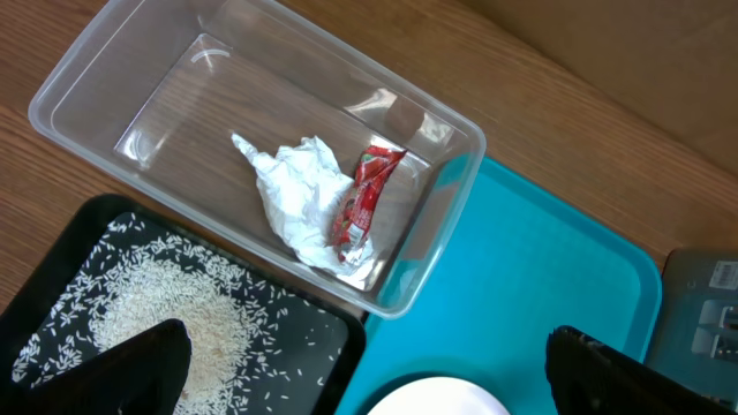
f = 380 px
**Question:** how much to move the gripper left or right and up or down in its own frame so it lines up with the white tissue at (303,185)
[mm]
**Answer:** Shift 62 millimeters to the left and 60 millimeters down.

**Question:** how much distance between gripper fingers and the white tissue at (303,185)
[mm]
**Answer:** Something like 264 millimeters.

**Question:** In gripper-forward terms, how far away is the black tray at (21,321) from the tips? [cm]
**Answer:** I'd say 16.8 centimeters.

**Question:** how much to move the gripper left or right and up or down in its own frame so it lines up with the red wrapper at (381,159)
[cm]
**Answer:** To line the gripper up with the red wrapper at (381,159) in its own frame, it should move 1.0 centimeters to the right and 5.4 centimeters down.

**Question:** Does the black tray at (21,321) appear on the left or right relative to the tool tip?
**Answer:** From what I can see, left.

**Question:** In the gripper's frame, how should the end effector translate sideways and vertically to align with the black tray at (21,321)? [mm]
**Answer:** To center the black tray at (21,321) on the tool axis, the gripper moves 295 millimeters to the left and 151 millimeters down.

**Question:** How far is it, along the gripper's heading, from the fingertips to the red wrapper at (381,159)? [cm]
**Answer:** The red wrapper at (381,159) is 30.4 centimeters ahead.

